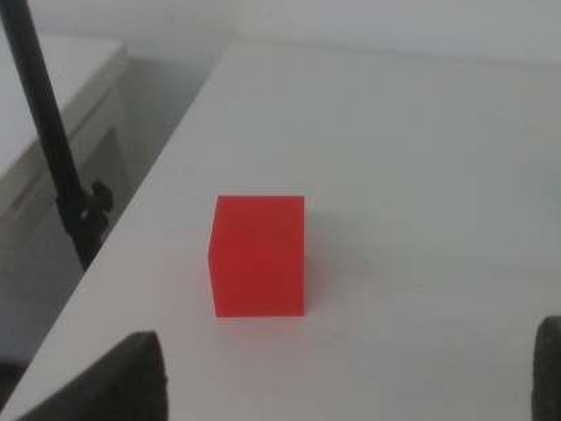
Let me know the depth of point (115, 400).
3.8 inches
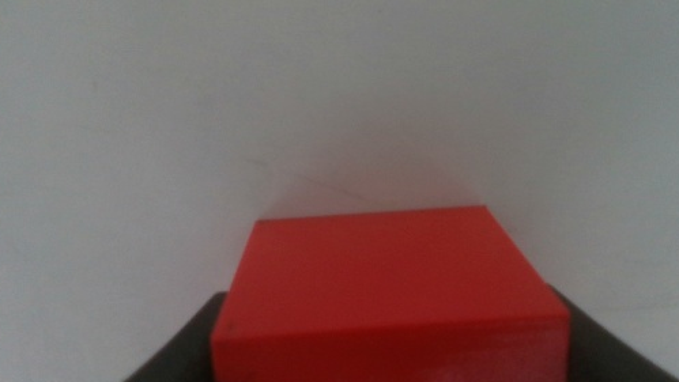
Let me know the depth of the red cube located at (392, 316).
3.6 inches
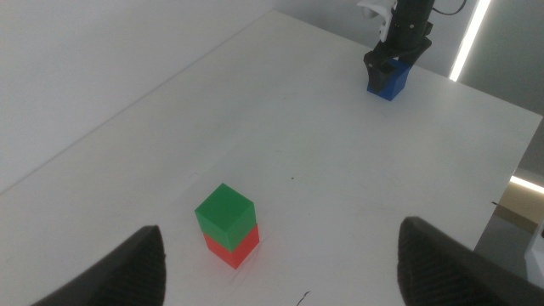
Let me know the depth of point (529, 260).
19.5 inches
